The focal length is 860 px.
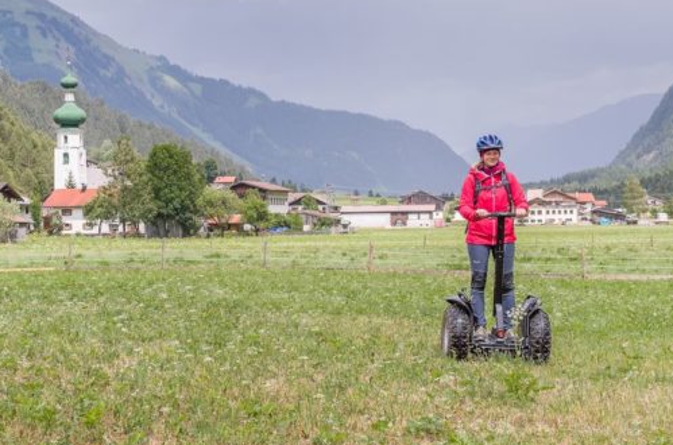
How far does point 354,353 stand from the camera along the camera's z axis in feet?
50.6

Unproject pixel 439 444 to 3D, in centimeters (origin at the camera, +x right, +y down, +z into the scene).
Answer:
(111, 240, 940)

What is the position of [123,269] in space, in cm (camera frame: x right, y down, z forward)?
(-1180, 257, 4801)

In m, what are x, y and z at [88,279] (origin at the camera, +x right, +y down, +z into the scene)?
(-10.13, 2.33, 35.41)

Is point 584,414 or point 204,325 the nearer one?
point 584,414

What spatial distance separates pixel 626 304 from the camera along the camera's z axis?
27195 millimetres

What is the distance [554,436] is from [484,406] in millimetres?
1546

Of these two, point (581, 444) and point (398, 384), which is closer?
point (581, 444)

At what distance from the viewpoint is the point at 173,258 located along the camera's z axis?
2462 inches

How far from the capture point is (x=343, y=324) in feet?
65.9

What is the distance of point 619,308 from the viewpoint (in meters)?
25.6

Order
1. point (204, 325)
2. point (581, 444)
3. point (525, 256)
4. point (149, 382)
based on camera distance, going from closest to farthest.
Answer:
1. point (581, 444)
2. point (149, 382)
3. point (204, 325)
4. point (525, 256)

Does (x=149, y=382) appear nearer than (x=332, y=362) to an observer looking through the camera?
Yes

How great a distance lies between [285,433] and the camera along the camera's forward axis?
9905 millimetres

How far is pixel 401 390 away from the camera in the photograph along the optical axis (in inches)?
477

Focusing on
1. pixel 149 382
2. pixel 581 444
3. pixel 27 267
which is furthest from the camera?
pixel 27 267

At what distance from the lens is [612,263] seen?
5745 centimetres

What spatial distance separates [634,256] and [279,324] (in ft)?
164

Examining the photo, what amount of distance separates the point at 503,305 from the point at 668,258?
5122 cm

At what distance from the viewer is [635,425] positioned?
1022 cm

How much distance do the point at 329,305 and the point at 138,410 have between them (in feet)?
46.2

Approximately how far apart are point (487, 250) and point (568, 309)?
36.3ft

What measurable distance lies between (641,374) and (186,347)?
7756mm
